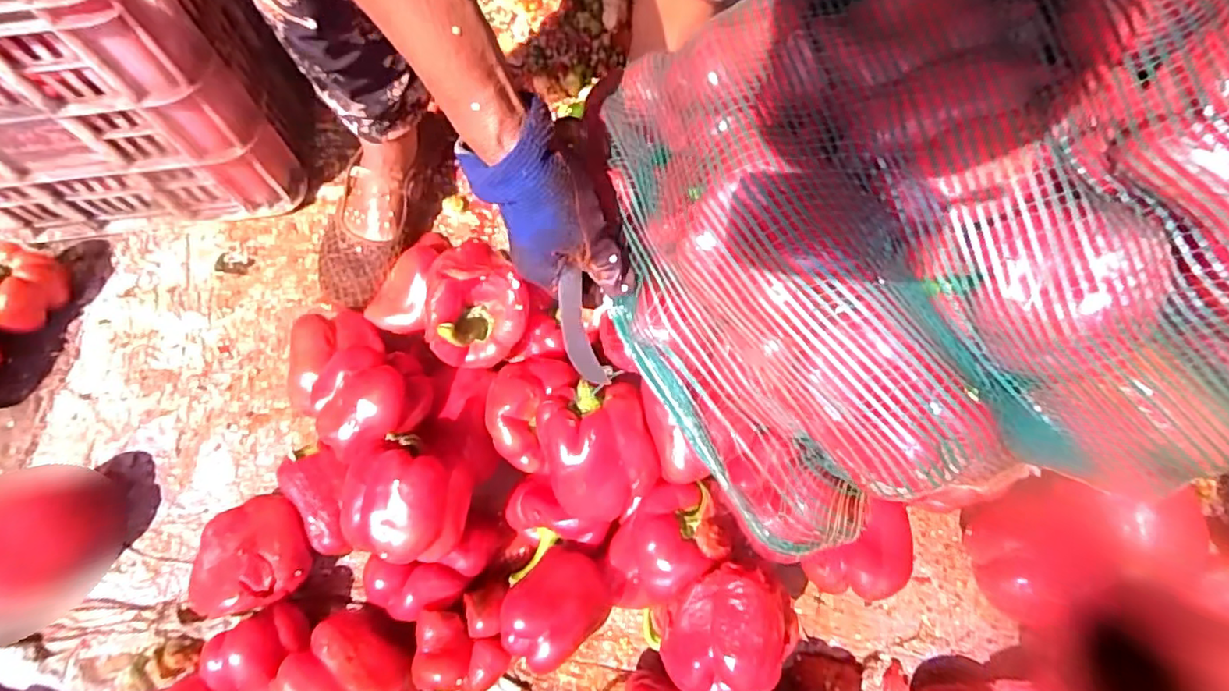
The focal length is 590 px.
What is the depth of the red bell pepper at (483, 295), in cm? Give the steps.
Endpoints: (477, 239), (477, 368)
Physical span ≈ 11.5 cm
Apparent span = 368 − 239 = 129 px
Distance = focal length × physical span ÷ apparent span = 590 × 11.5 ÷ 129 = 52.6 cm
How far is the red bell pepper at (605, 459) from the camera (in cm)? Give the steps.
Endpoints: (613, 384), (612, 520)
Physical span ≈ 10.5 cm
Apparent span = √((613 − 612)² + (520 − 384)²) = 136 px
Distance = focal length × physical span ÷ apparent span = 590 × 10.5 ÷ 136 = 45.6 cm
